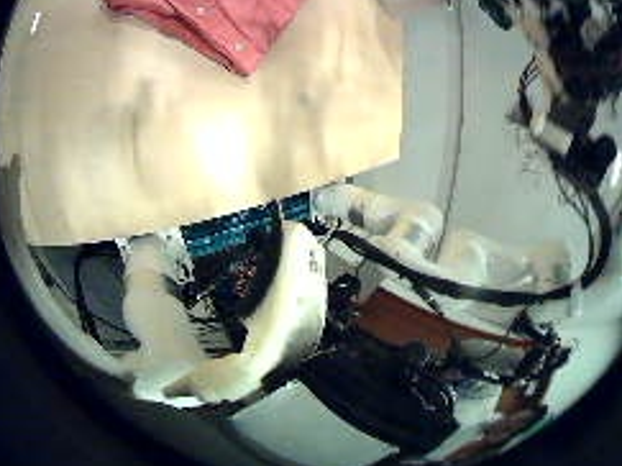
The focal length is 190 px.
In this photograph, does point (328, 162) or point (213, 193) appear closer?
point (213, 193)

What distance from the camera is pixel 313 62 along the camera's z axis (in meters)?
0.294

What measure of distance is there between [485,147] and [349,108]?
857mm

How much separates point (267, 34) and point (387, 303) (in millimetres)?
1730

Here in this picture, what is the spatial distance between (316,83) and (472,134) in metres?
0.933

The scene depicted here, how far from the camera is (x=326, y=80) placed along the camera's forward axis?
0.335 meters

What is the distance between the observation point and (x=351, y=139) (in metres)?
0.474

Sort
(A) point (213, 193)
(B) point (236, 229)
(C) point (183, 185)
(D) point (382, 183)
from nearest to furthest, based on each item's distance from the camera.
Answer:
(C) point (183, 185) < (A) point (213, 193) < (B) point (236, 229) < (D) point (382, 183)

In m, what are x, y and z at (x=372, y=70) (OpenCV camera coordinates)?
(0.172, -0.445, 0.393)

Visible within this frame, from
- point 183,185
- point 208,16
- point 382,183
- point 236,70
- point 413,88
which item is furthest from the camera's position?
point 382,183

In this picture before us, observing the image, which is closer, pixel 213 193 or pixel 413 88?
pixel 213 193

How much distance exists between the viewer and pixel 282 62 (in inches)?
10.40

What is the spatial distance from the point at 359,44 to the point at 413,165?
2.945 ft

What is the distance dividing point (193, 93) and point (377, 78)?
50.5cm

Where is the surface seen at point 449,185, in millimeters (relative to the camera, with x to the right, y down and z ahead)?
(804, -205, 960)

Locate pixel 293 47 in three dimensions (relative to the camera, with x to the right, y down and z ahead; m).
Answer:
(-0.051, -0.340, 0.253)

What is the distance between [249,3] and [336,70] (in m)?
0.272

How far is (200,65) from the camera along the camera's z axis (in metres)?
0.201

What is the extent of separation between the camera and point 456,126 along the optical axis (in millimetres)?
743

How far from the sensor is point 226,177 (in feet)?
1.090

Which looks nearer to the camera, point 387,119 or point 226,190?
point 226,190

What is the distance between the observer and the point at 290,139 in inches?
14.40

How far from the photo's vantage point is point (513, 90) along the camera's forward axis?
16.89 inches
